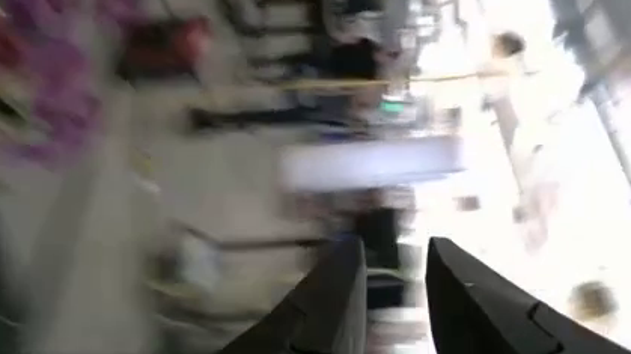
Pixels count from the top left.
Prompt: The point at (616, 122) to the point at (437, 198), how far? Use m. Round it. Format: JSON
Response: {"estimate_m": 1.5}

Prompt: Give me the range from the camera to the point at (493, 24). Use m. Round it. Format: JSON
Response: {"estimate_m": 4.2}

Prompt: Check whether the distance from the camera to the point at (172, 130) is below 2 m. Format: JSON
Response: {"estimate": false}

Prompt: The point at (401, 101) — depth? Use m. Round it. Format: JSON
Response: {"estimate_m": 4.3}

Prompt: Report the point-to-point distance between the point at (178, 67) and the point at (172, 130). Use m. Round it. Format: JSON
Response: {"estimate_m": 0.7}

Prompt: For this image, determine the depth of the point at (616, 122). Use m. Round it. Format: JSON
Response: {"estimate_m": 3.1}

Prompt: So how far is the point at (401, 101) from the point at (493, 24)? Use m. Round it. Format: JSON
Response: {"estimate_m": 1.1}

